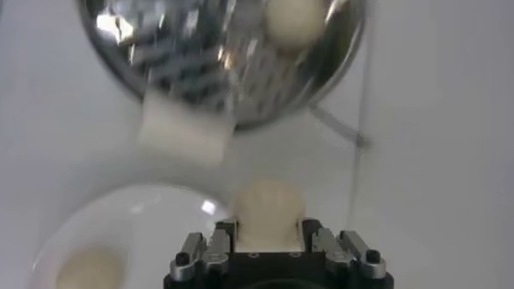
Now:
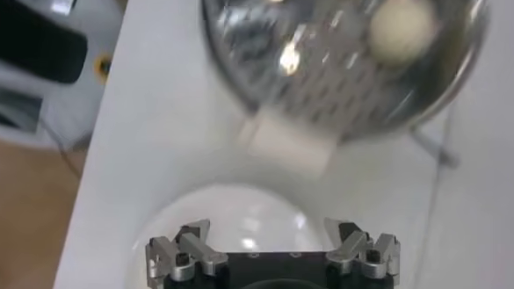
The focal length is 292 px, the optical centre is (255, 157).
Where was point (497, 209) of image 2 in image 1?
[411, 185]
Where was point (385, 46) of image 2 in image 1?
[281, 31]
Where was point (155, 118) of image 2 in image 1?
[53, 119]
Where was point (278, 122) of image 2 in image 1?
[166, 111]
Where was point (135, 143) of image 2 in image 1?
[31, 149]
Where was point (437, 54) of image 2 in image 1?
[332, 38]
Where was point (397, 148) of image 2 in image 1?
[317, 135]
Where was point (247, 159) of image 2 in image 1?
[163, 157]
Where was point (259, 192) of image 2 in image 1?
[178, 191]
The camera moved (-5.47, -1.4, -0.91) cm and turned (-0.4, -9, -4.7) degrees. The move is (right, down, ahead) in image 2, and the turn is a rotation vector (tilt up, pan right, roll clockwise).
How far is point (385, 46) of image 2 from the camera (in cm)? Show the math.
Same point in image 1: (281, 31)
Lens distortion: small
With the camera's turn undone = (281, 31) rotated by (0.4, 9, 4.7) degrees = (339, 29)
Disparity in x = 339 − 385 = -46 px
Pixels from centre = 339 − 255 = 84 px
Depth = (focal length × move right − pixels from centre × move ahead) / disparity = (292 × (-5.47) − 84 × (-0.91)) / (-46) = (-1597.24 − (-76.44)) / (-46) = -1520.8 / (-46) = 33.1 cm
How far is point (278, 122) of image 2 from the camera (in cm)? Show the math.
Same point in image 1: (166, 111)
Lens distortion: small
With the camera's turn undone = (166, 111) rotated by (0.4, 9, 4.7) degrees = (218, 105)
Disparity in x = 218 − 278 = -60 px
Pixels from centre = 218 − 255 = -37 px
Depth = (focal length × move right − pixels from centre × move ahead) / disparity = (292 × (-5.47) − (-37) × (-0.91)) / (-60) = (-1597.24 − 33.67) / (-60) = -1630.91 / (-60) = 27.2 cm
